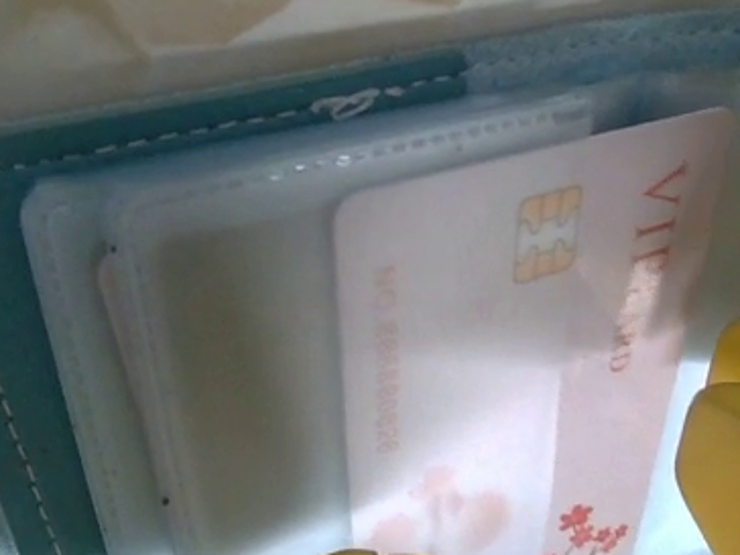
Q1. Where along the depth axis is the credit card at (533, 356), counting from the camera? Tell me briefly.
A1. The estimated depth of the credit card at (533, 356) from the camera is 10.5cm.

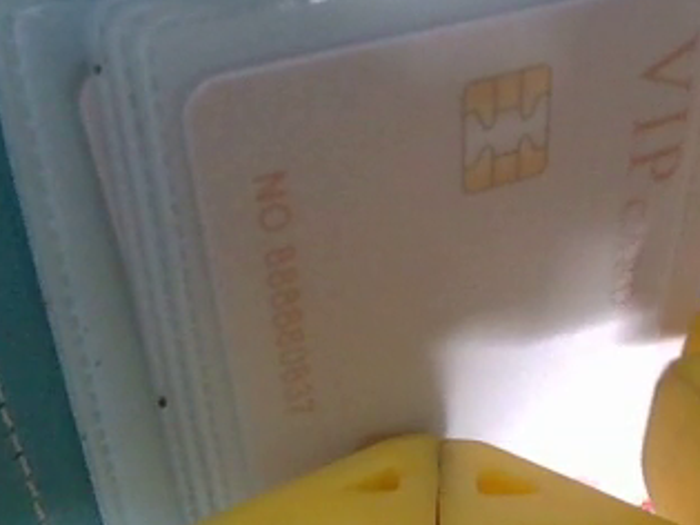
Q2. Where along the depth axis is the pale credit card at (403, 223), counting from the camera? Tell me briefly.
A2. The estimated depth of the pale credit card at (403, 223) from the camera is 8.0cm.

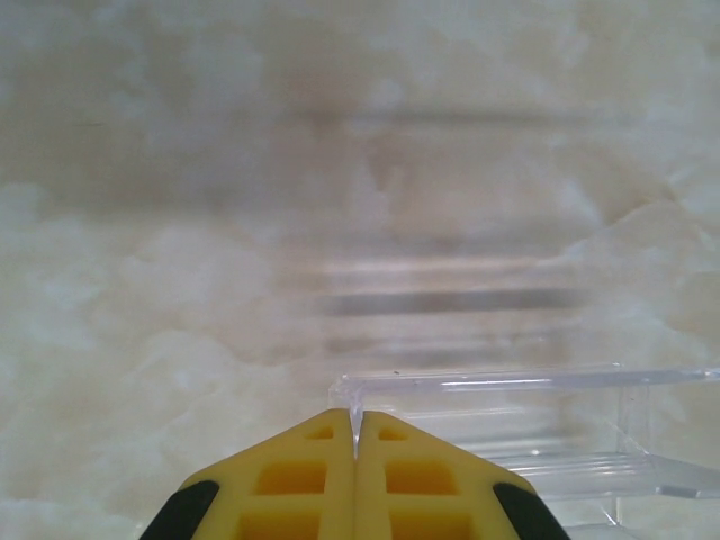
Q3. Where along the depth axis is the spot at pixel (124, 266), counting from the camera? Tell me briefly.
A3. The estimated depth of the spot at pixel (124, 266) from the camera is 16.0cm.

